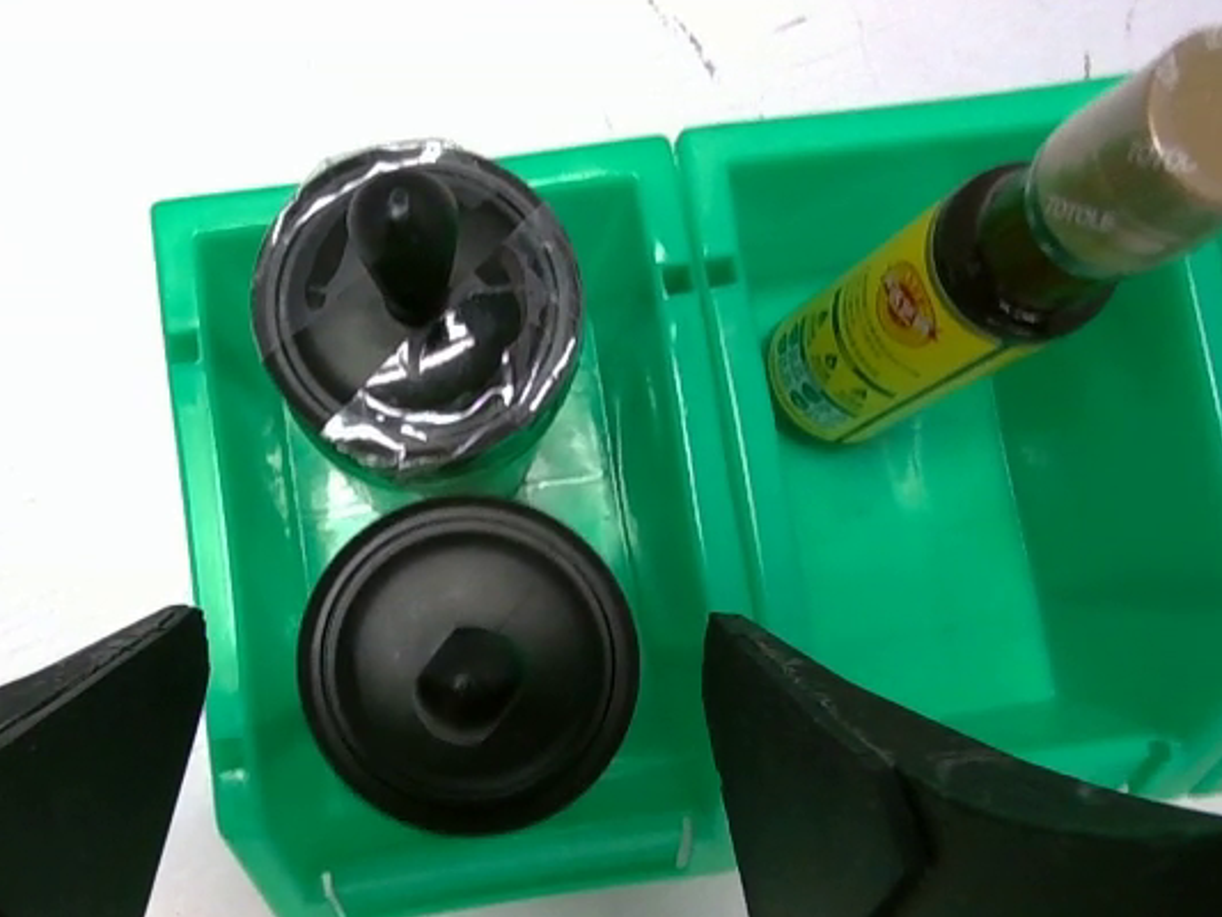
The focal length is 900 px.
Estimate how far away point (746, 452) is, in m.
0.196
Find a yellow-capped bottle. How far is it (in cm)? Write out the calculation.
Location: (1028, 248)
Endpoints: (978, 177), (1077, 326)
Apparent size = √((1077 - 978)² + (326 - 177)²) = 179 px
True size ≈ 3.4 cm
Distance from the camera = focal length × true size / apparent size = 900 × 3.4 / 179 = 17.1 cm
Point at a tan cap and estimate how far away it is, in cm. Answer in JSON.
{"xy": [1133, 175], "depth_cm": 13.0}
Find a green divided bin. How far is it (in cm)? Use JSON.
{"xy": [1012, 565], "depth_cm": 27.1}
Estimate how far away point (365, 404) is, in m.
0.161
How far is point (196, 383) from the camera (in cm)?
19.6
